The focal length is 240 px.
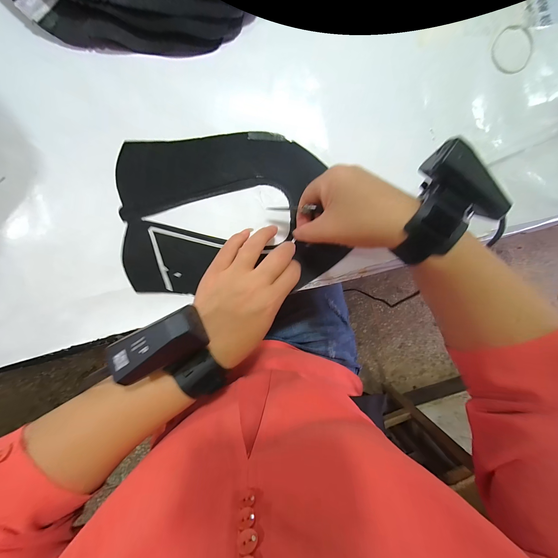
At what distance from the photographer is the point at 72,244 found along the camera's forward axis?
0.257 metres

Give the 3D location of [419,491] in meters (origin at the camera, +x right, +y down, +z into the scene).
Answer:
(0.096, 0.145, 0.166)

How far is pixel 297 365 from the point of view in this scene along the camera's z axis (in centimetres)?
37.0

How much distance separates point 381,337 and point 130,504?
1.217 metres

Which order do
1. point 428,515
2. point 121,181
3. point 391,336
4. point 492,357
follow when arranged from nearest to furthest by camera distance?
point 428,515 < point 492,357 < point 121,181 < point 391,336

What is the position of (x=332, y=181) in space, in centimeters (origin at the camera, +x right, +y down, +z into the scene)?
(4.8, -8.7, 21.7)

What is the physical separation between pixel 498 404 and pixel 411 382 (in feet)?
3.812

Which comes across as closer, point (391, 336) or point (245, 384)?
point (245, 384)

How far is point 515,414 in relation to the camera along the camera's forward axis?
0.198 metres

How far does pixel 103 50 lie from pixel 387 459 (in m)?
0.466

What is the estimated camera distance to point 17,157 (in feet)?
0.813

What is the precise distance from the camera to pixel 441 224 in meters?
0.185

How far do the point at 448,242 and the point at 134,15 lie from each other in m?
0.355

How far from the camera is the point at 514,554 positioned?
0.426 feet

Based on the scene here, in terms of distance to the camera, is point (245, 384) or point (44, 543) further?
point (245, 384)

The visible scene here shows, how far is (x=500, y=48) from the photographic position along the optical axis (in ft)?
0.993

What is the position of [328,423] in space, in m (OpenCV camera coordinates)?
(0.048, 0.139, 0.234)

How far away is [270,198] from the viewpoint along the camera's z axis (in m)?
0.279

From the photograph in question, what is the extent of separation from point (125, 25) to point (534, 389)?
1.617ft

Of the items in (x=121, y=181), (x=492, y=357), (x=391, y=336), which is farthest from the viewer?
(x=391, y=336)

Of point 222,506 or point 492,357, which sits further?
point 492,357

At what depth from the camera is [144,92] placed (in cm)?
25.2

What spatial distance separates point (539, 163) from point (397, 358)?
1.083 metres
